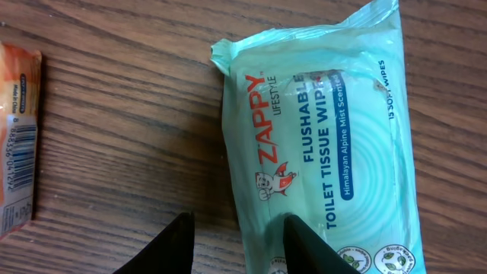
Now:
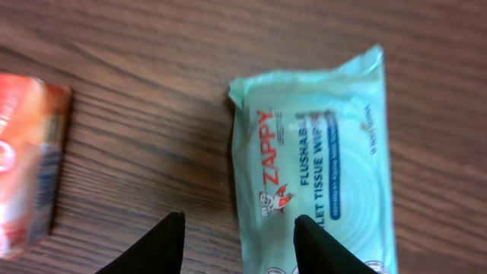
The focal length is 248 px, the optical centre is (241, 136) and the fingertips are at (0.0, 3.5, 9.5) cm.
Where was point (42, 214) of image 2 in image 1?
[19, 196]
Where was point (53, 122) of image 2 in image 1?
[18, 89]
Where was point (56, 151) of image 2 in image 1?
[30, 124]
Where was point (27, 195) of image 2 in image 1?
[0, 176]
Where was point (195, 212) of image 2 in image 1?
[193, 190]
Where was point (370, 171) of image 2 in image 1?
[388, 140]
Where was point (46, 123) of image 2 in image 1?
[10, 90]
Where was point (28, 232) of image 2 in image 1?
[0, 216]
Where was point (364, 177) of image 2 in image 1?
[380, 148]
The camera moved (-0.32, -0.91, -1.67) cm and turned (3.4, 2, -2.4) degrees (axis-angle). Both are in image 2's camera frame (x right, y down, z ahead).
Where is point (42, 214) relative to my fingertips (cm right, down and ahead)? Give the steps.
Match in image 1: (19, 196)
Lens distortion: small
With the camera's turn undone = (19, 196) rotated by (-3.4, -2, 2.4) degrees = (-4, 204)
Shift in x = -4 - 42 = -46 px
Pixels from centre = -4 - 241 = -245 px
Depth = (focal length * move right - pixels from centre * move ahead) / shift = (248 * (-0.32) - (-245) * (-1.67)) / (-46) = (-79.36 - 409.15) / (-46) = -488.51 / (-46) = 10.6 cm
Right of the camera = (x - centre x) * depth / focal length = (42 - 241) * 10.6 / 248 = -8.5 cm
Down from the camera = (y - centre y) * depth / focal length = (214 - 136) * 10.6 / 248 = 3.3 cm
Offset = (right, down, depth) - fingertips = (-8.5, 3.3, 10.6) - (0.0, 3.5, 9.5) = (-8.5, -0.2, 1.1) cm
Between the fingers? no
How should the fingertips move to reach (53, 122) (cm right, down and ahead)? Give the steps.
Match in image 1: (18, 89)
Lens distortion: small
With the camera's turn undone = (18, 89) rotated by (-3.4, -2, 2.4) degrees = (6, 93)
Shift in x = 6 - 53 = -47 px
Pixels from centre = 6 - 241 = -235 px
Depth = (focal length * move right - pixels from centre * move ahead) / shift = (248 * (-0.32) - (-235) * (-1.67)) / (-47) = (-79.36 - 392.45) / (-47) = -471.81 / (-47) = 10.0 cm
Right of the camera = (x - centre x) * depth / focal length = (53 - 241) * 10.0 / 248 = -7.6 cm
Down from the camera = (y - centre y) * depth / focal length = (122 - 136) * 10.0 / 248 = -0.6 cm
Offset = (right, down, depth) - fingertips = (-7.6, -0.6, 10.0) - (0.0, 3.5, 9.5) = (-7.6, -4.1, 0.5) cm
Between the fingers? no
